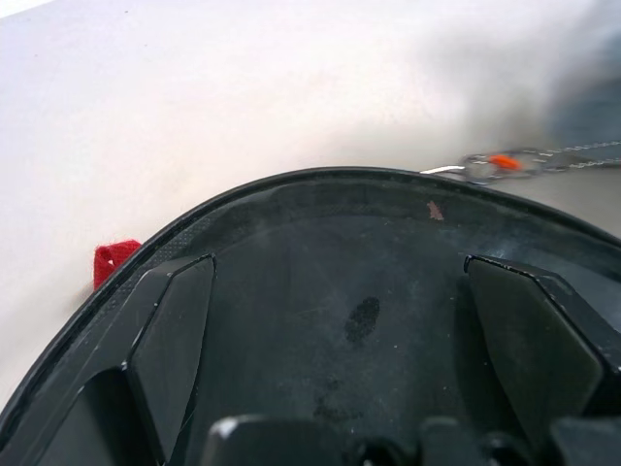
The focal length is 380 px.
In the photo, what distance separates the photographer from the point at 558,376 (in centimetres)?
6.8

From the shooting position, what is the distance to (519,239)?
12.5 cm

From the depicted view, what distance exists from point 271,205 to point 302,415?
65mm

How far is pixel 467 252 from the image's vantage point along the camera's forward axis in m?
0.120

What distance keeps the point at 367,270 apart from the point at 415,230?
23 millimetres

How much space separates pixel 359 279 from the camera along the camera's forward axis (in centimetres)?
11.2

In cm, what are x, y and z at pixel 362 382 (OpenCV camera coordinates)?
(1.3, 3.7, 9.5)

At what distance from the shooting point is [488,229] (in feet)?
0.413

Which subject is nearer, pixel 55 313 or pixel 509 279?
pixel 509 279

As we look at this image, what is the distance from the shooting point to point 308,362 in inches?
3.81

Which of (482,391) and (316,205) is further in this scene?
(316,205)

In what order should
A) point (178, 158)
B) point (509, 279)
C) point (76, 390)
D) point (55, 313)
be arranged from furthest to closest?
1. point (178, 158)
2. point (55, 313)
3. point (509, 279)
4. point (76, 390)

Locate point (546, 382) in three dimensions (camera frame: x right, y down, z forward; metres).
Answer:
(0.045, 0.028, 0.071)

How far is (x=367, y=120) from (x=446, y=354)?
0.119 m

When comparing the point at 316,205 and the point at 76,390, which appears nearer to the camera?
the point at 76,390

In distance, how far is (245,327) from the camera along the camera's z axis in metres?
0.103

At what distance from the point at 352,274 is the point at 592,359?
0.207 ft

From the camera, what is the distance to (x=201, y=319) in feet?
0.294

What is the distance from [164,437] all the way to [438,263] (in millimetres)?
86

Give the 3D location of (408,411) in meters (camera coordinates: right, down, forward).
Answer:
(0.024, 0.042, 0.091)

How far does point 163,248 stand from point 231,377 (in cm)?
4.1

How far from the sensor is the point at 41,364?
0.261 feet

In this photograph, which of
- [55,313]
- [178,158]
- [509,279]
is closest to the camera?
[509,279]
